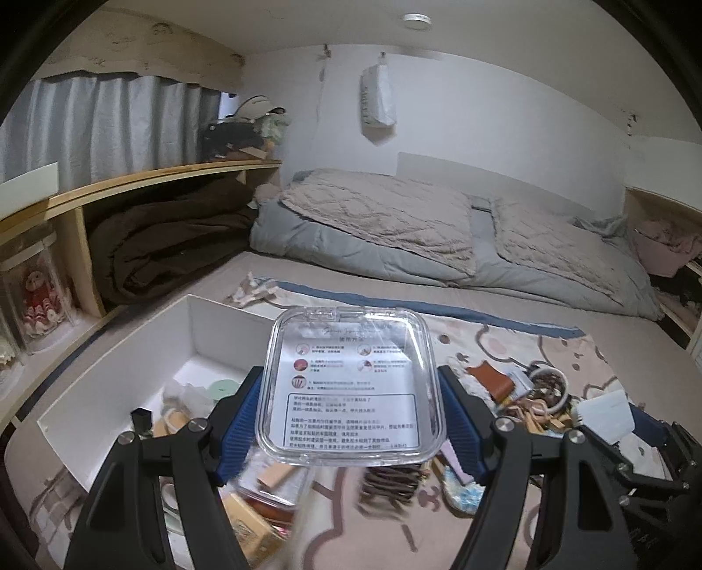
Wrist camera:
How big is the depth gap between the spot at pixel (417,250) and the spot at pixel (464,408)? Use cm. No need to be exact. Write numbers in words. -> Seventy-five centimetres.
